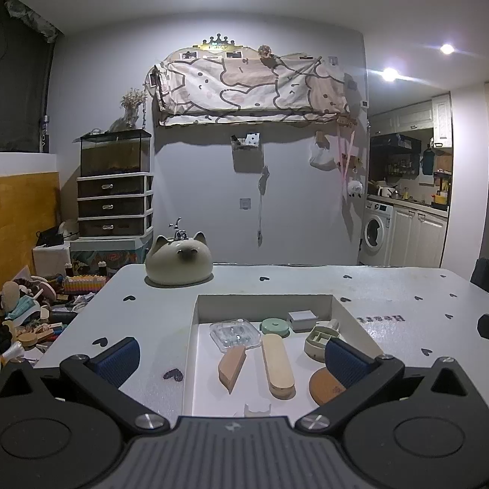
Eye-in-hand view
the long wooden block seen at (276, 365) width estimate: 3.6 centimeters
